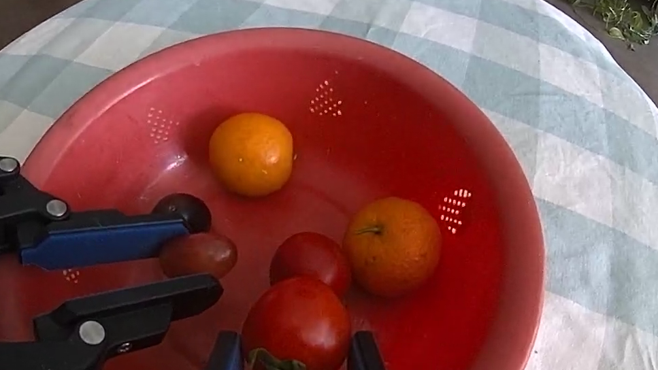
Query: A rope from the camera is just long enough to reach the big bumpy orange @ [248, 145]. Would it reach the red tomato @ [297, 329] too?
Result: Yes.
Query: If you pan a magnifier downward starting at the photo's top edge, which of the red tomato @ [297, 329] or the big bumpy orange @ [248, 145] does it pass over first?
Result: The big bumpy orange.
